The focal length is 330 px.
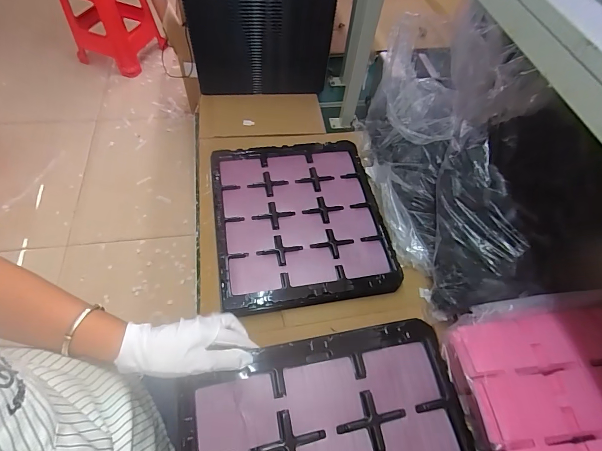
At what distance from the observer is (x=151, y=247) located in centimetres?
145.6

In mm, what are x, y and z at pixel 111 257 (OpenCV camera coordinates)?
(-806, 135, 1425)

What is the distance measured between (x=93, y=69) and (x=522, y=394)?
2.446m

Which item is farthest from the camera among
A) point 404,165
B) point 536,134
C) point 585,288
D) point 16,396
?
point 404,165

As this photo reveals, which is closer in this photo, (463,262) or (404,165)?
(463,262)

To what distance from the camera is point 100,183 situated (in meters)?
1.614

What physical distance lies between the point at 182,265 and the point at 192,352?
1.102m

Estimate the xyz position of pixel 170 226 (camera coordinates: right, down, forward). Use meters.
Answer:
(-0.588, 0.003, 1.506)

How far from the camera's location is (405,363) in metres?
0.444

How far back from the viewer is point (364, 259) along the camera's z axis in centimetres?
64.5

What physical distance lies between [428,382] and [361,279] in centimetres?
21.9

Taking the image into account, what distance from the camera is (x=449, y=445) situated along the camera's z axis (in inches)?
16.01

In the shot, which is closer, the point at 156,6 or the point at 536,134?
the point at 536,134

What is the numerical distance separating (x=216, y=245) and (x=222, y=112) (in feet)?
1.316

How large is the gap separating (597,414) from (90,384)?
60.9 centimetres

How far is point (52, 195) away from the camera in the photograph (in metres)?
1.546

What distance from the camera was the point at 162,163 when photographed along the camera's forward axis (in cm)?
170.5

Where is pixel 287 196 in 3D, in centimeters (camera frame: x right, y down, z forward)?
(-2.9, -6.2, 71.3)

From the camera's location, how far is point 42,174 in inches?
62.63

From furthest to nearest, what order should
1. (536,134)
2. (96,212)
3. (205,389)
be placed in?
(96,212) → (536,134) → (205,389)

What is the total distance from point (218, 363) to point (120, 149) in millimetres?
1671

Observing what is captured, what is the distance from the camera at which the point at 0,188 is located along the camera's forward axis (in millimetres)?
1521

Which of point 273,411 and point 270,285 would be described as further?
point 270,285
